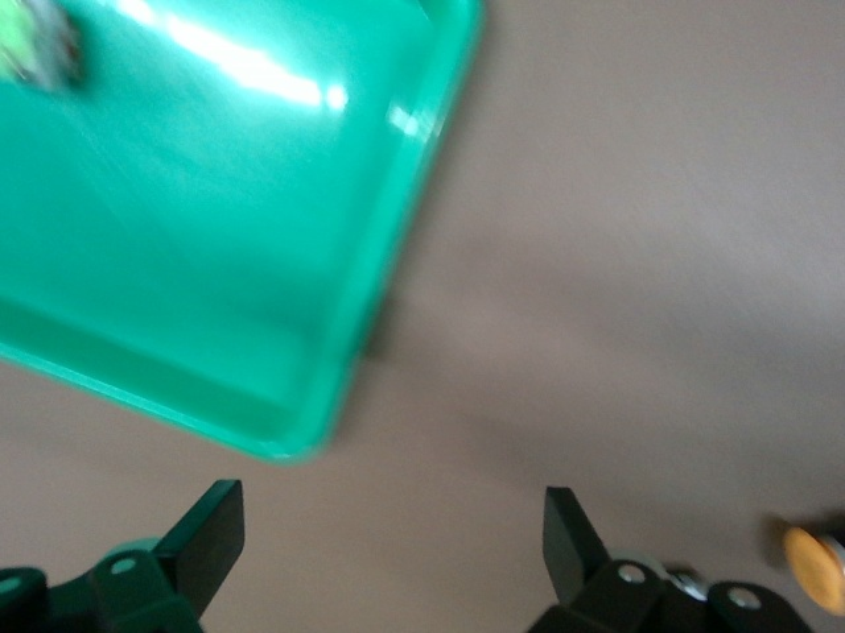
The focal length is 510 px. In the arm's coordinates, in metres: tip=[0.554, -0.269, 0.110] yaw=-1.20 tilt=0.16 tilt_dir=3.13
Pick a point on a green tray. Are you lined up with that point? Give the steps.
Green tray: at (206, 201)
Going straight down, the gripper lands at: (420, 387)
Gap right in the picture ≈ -0.104 m
Gap up in the picture ≈ 0.099 m
Picture right, in the arm's axes = (cos(yaw), sin(yaw)) = (cos(-1.20), sin(-1.20)) = (0.362, -0.932)
Picture up, in the arm's axes = (-sin(yaw), cos(yaw)) = (0.932, 0.362)
Move = gap right × picture right + gap up × picture up = -0.104 × (0.362, -0.932) + 0.099 × (0.932, 0.362) = (0.055, 0.133) m
New position = tip + move = (0.554, -0.269) + (0.055, 0.133) = (0.609, -0.136) m
Length of the move = √(0.055² + 0.133²) = 0.144 m
Lined up (within 0.02 m)? 0.144 ≥ 0.02, so no
